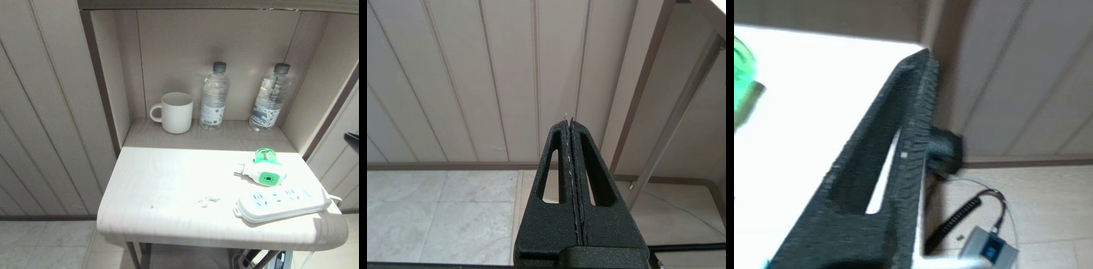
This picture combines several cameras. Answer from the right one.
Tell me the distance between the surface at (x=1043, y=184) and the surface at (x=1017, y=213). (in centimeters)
9.7

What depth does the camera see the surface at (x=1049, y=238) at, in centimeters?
104.5

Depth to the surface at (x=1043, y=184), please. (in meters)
1.100

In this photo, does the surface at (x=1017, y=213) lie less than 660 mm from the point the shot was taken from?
No

